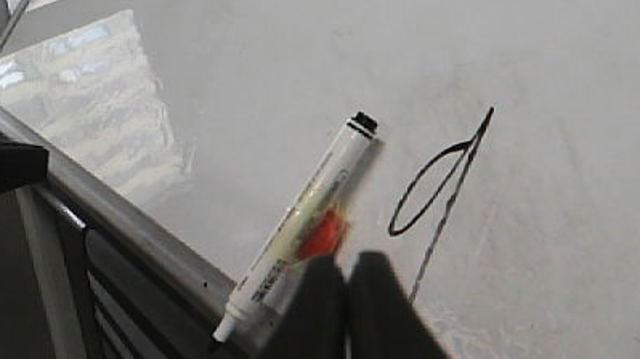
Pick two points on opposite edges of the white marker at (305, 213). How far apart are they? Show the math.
Real span ≈ 13.1 cm
Edge pixels: (220, 340), (369, 118)
Span in the image = sqrt((369 - 220)^2 + (340 - 118)^2) = 267 px
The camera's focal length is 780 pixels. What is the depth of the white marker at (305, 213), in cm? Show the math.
Distance from the camera = focal length * real span / span in the image = 780 * 13.1 / 267 = 38.3 cm
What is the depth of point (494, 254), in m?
0.326
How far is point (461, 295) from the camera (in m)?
0.329
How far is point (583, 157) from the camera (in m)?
0.317
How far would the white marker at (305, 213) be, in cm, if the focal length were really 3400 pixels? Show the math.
Distance from the camera = focal length * real span / span in the image = 3400 * 13.1 / 267 = 166.8 cm
